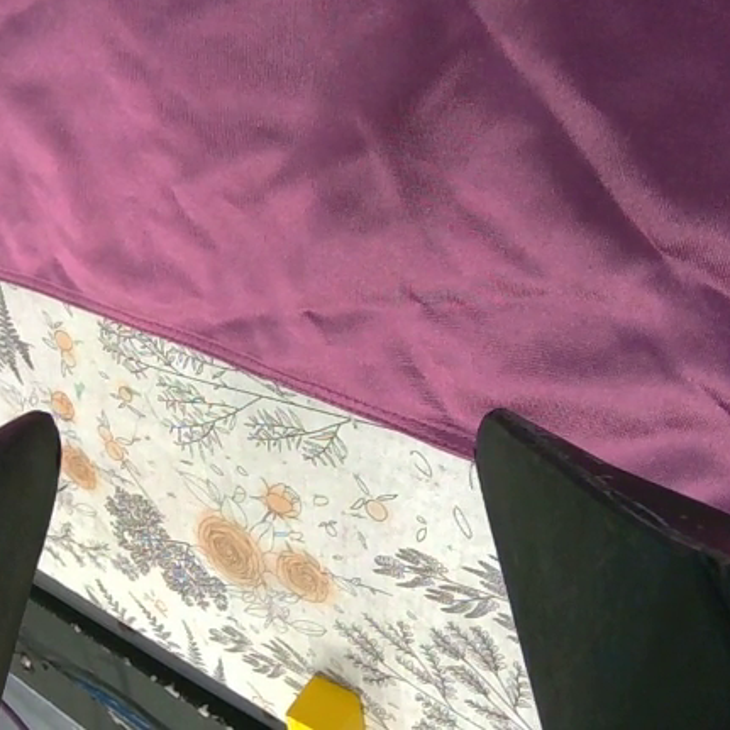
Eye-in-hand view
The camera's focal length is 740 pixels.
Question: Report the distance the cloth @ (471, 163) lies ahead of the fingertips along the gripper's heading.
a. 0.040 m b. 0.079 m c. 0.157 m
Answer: b

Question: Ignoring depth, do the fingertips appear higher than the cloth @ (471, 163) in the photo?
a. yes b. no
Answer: b

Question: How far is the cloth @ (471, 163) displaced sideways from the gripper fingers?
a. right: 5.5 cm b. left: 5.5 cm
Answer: a

